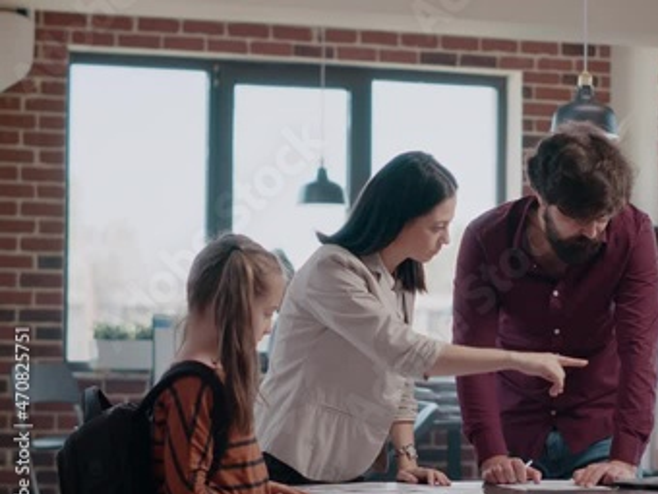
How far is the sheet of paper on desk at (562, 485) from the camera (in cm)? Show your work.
Opposite edges: (499, 486), (609, 486)
Actual size ≈ 21.5 cm
Size in the image = 609 - 499 = 110 px
Focal length ≈ 1660 px
Distance = focal length × actual size / size in the image = 1660 × 21.5 / 110 = 324.5 cm
